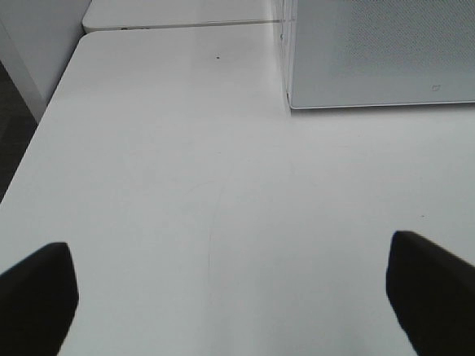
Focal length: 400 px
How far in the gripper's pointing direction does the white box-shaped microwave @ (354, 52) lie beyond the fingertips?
~375 millimeters
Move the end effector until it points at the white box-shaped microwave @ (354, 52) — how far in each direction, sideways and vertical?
right: 143 millimeters; up: 42 millimeters
